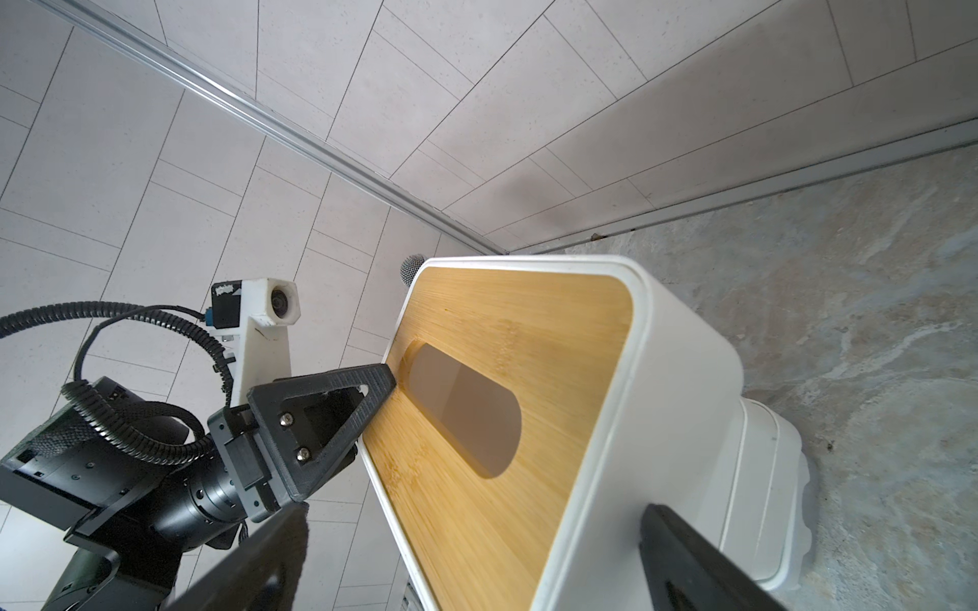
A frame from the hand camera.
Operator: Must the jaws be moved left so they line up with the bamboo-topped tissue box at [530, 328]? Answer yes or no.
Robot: no
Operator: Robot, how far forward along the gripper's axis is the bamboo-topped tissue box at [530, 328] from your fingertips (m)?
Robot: 0.049 meters
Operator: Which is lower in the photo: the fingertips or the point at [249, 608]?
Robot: the point at [249, 608]
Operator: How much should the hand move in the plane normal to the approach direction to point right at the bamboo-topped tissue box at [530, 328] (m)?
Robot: 0.020 meters right / 0.031 meters up
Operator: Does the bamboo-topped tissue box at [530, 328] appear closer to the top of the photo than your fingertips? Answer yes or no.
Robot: yes
